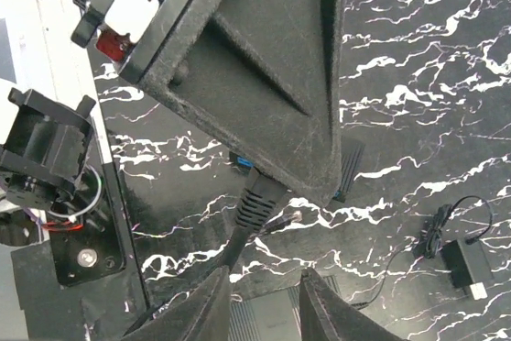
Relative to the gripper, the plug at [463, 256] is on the right.
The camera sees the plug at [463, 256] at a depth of 16.0 in.
